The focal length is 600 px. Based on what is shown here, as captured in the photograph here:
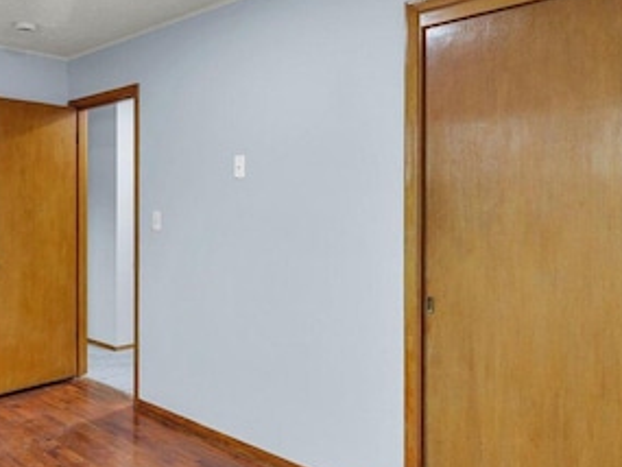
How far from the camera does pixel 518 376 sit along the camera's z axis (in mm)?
2446

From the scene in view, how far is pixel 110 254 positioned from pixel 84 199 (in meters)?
1.02

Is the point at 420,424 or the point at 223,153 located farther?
the point at 223,153

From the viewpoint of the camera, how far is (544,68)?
7.61ft

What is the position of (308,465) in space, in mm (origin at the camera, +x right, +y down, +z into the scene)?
(-44, 1093, 2997)

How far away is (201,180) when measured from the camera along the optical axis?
11.3ft

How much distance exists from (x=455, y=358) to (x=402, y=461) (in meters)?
0.50

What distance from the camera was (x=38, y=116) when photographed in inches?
156

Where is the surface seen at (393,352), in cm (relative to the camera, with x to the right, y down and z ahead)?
(31, 49, 269)

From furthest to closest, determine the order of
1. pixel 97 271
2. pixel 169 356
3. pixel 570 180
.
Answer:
pixel 97 271
pixel 169 356
pixel 570 180

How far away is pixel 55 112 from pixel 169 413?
2258mm

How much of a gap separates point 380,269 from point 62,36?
260cm

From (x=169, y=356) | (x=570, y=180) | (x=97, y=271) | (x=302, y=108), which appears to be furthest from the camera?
(x=97, y=271)

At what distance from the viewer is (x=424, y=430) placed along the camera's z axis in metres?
2.66

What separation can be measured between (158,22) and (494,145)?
2188 millimetres

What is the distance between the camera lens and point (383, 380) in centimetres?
273

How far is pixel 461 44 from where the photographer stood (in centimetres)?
248

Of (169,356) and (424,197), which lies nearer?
(424,197)

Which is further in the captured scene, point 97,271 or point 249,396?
point 97,271

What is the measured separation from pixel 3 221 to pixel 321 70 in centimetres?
245

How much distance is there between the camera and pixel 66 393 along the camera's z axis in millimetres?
4029

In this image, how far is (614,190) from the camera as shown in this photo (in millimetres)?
2227

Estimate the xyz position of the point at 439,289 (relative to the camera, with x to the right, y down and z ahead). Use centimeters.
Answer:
(48, 21, 259)
